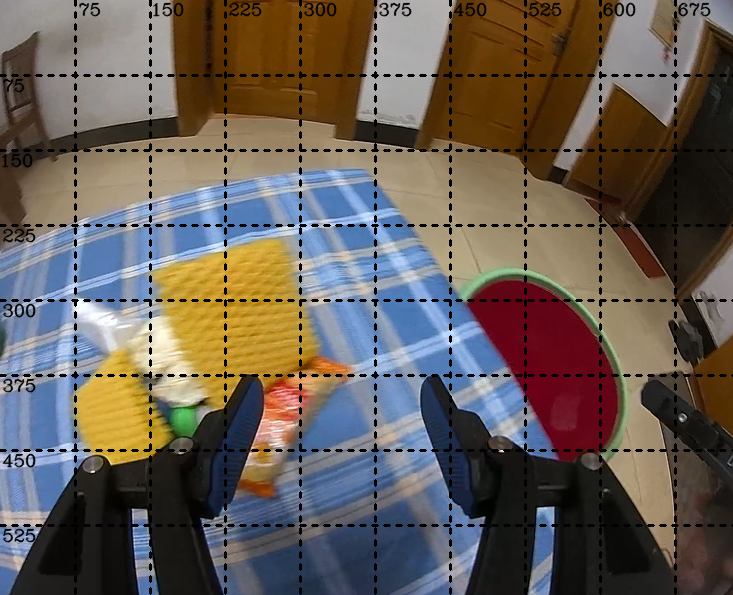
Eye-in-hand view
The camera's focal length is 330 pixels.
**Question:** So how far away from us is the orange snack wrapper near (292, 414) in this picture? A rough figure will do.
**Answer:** 7 in

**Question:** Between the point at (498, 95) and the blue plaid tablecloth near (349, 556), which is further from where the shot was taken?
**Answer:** The point at (498, 95)

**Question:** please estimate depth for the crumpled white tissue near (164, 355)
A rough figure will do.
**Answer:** 6 in

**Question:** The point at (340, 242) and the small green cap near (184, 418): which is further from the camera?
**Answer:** The point at (340, 242)

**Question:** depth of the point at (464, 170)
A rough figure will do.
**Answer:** 65 in

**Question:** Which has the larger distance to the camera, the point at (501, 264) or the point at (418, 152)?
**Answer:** The point at (418, 152)

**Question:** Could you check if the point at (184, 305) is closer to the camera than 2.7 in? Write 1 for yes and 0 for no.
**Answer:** 0

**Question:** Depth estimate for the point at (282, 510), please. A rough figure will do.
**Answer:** 6 in

